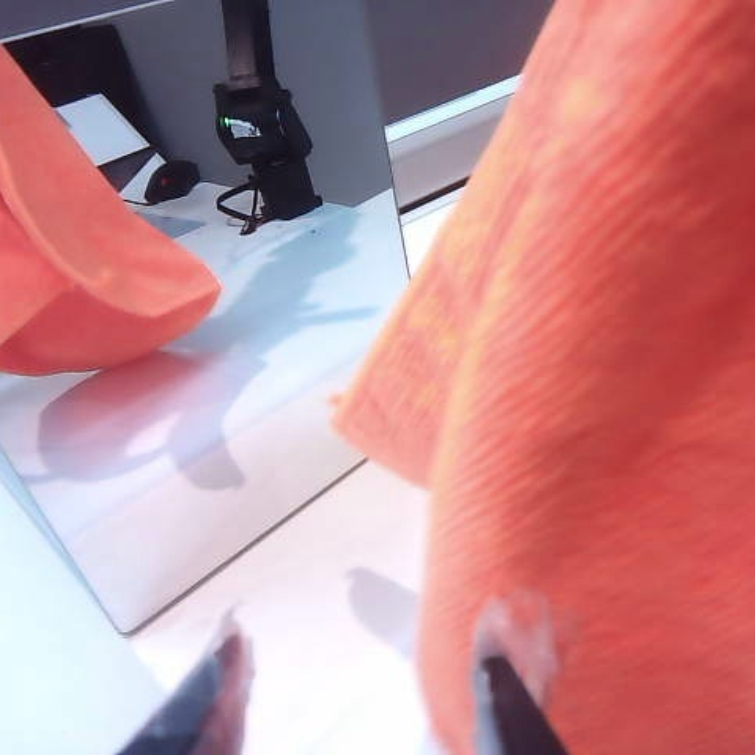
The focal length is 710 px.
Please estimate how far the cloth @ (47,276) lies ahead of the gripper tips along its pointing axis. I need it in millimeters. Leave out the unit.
153
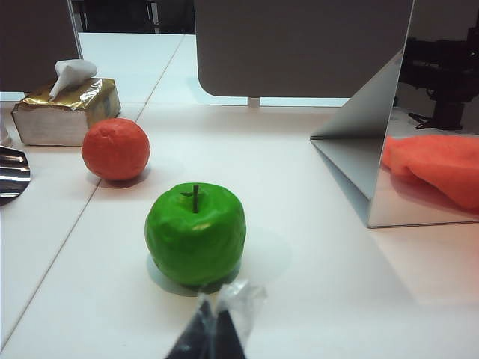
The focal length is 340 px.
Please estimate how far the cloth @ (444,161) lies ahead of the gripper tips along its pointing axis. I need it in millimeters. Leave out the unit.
222
